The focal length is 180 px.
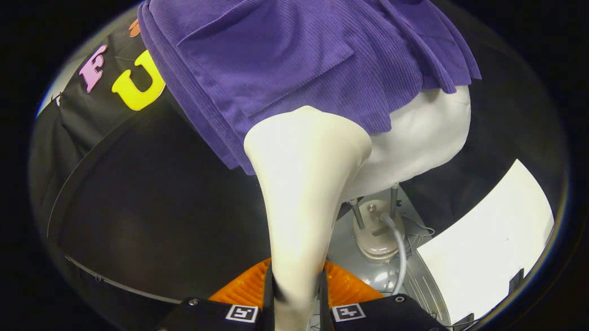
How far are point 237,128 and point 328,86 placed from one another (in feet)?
0.367

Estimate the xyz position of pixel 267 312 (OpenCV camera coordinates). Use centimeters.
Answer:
(-1.3, 7.9, 6.0)

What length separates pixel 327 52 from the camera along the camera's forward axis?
145mm

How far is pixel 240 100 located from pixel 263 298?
198mm

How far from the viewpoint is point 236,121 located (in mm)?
196

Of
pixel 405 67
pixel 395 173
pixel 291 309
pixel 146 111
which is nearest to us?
pixel 291 309

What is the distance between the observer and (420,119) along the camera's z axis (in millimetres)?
180

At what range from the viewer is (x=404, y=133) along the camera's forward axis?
7.63 inches

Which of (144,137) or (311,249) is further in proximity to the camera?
(144,137)

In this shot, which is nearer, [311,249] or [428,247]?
[311,249]

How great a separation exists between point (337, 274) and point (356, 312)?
4.9cm

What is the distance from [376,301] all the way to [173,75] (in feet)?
0.996

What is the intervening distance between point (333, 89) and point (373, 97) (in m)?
0.041

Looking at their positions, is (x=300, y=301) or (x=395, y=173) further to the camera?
(x=395, y=173)

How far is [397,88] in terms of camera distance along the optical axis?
155 millimetres

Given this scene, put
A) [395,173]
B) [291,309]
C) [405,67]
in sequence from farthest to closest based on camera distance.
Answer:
[395,173]
[405,67]
[291,309]

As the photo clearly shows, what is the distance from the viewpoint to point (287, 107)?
0.186 metres

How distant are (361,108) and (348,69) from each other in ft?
0.164

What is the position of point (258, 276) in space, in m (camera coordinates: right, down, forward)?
(-0.024, 0.081, 0.098)

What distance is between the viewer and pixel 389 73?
0.145 m

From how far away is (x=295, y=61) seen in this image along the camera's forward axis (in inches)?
6.11

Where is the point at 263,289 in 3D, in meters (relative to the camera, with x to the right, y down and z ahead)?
(-0.018, 0.080, 0.081)

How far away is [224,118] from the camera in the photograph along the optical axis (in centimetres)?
19.7
